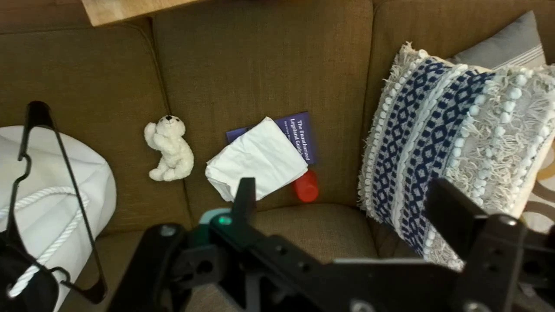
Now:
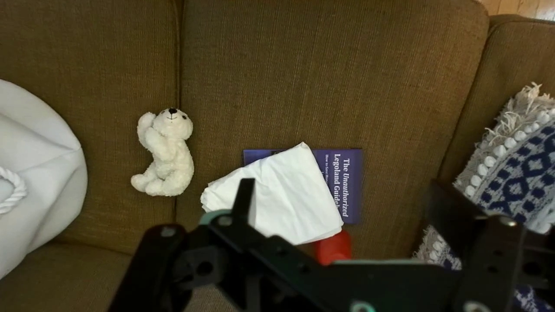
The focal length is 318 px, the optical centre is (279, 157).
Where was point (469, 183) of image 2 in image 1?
[380, 117]
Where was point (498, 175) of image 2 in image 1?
[394, 108]
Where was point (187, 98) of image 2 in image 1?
[174, 105]
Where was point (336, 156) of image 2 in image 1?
[292, 120]
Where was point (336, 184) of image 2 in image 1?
[297, 139]
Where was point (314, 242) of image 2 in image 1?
[291, 183]
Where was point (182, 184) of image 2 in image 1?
[189, 167]
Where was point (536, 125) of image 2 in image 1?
[409, 72]
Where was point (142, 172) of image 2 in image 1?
[156, 167]
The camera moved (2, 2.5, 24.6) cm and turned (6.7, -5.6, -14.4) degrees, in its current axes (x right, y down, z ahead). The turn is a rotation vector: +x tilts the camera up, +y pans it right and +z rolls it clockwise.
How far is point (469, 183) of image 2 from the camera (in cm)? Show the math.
Match in image 1: (380, 117)
Lens distortion: small
Corrected for the turn = (380, 117) rotated by (-6.7, 5.6, 14.4) degrees = (417, 184)
Shift in x = 417 - 469 = -52 px
Pixels from centre = 417 - 279 = 138 px
Depth = (focal length × move right - pixels from centre × move ahead) / shift = (318 × 2 - 138 × 24.6) / (-52) = (636 - 3394.8) / (-52) = -2758.8 / (-52) = 53.1 cm
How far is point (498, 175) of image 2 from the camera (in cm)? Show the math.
Match in image 1: (394, 108)
Lens distortion: small
Corrected for the turn = (394, 108) rotated by (-6.7, 5.6, 14.4) degrees = (434, 179)
Shift in x = 434 - 498 = -64 px
Pixels from centre = 434 - 279 = 155 px
Depth = (focal length × move right - pixels from centre × move ahead) / shift = (318 × 2 - 155 × 24.6) / (-64) = (636 - 3813) / (-64) = -3177 / (-64) = 49.6 cm
